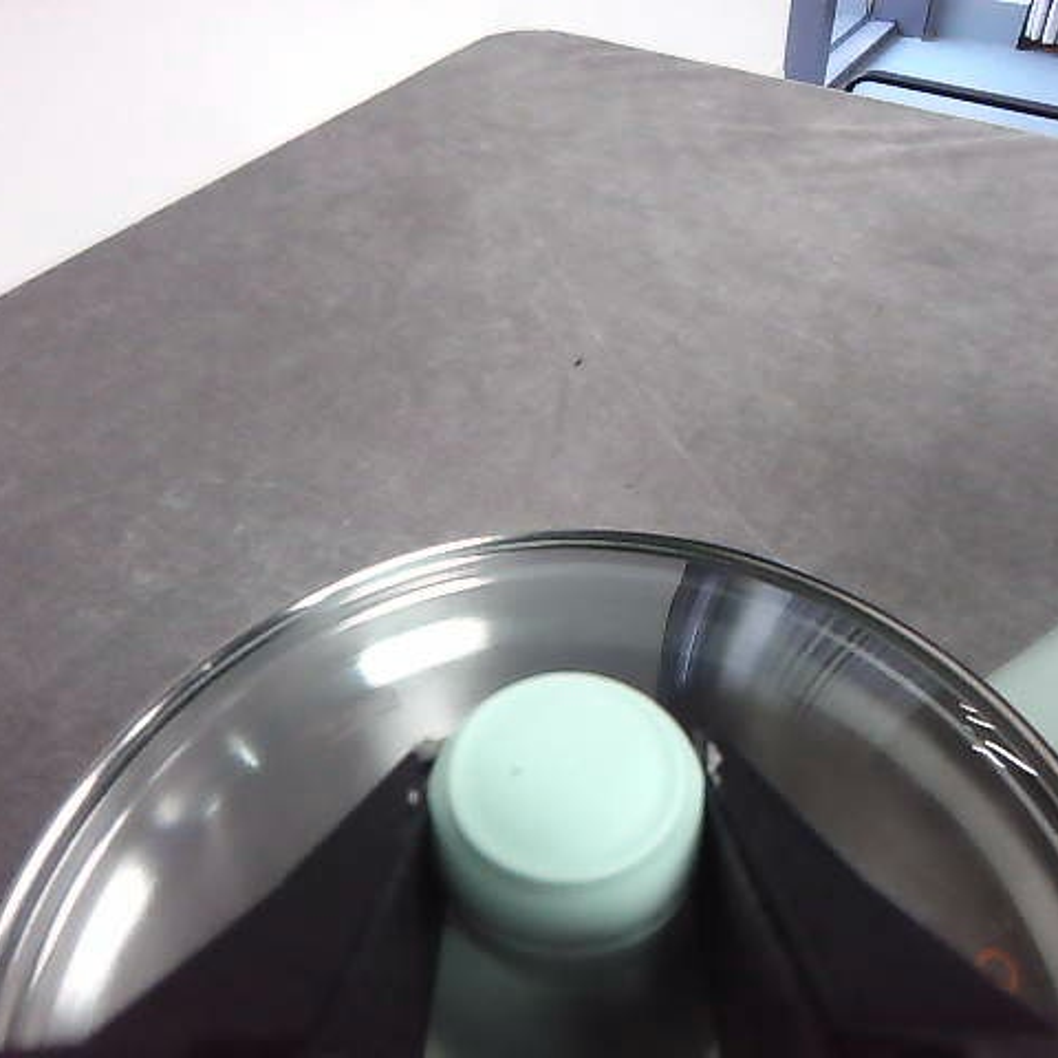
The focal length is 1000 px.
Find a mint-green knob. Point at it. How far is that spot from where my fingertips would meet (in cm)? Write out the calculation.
Where the fingertips would meet: at (567, 732), depth: about 13.3 cm
Mint-green knob: at (567, 783), depth: about 9.9 cm
Ahead = object depth - fingertip depth = 9.9 - 13.3 = -3.4 cm
Right of the fingertips: about 0.0 cm
Down from the fingertips: about -0.2 cm
Straight-line distance = sqrt(ahead^2 + right^2 + down^2) = sqrt((-3.4)^2 + 0.0^2 + (-0.2)^2) = 3.4 cm
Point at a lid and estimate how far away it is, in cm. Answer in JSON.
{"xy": [891, 748], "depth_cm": 16.0}
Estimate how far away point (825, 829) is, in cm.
15.9
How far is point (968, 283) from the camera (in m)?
0.524
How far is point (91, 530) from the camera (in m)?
0.402
